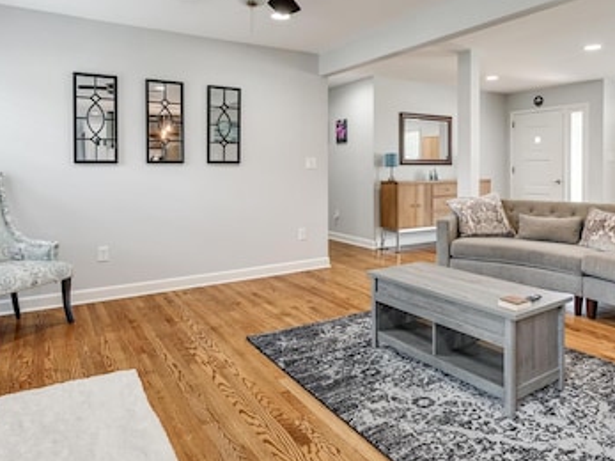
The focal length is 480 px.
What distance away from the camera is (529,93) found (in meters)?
7.27

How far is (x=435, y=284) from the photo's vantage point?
259cm

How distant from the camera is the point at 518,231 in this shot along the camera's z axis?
4316 mm

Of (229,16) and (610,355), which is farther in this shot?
(229,16)

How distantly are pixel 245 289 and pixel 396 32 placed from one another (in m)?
2.67

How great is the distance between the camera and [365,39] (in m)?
4.37

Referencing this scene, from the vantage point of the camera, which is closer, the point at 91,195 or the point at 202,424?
the point at 202,424

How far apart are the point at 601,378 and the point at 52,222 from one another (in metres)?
4.06

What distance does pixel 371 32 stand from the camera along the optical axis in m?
4.27

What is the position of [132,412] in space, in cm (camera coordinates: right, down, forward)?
(-78, 81, 240)

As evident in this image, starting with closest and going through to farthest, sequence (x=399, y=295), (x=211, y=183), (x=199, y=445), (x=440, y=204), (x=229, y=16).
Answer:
(x=199, y=445)
(x=399, y=295)
(x=229, y=16)
(x=211, y=183)
(x=440, y=204)

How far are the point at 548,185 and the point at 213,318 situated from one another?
5.72 m

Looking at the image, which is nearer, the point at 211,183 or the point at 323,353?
the point at 323,353

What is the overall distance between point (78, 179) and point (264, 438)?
2.98 meters

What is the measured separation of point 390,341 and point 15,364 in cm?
217

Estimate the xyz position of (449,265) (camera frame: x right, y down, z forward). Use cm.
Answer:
(132, 30, 436)

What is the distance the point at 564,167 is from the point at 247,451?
259 inches

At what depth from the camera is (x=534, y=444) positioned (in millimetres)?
1955

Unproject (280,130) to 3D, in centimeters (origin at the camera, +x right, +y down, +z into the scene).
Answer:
(-26, -107, 505)

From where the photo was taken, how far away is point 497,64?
541cm

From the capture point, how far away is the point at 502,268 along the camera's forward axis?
13.0ft

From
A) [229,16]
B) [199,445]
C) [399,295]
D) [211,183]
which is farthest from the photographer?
[211,183]

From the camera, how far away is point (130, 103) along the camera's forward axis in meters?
4.31
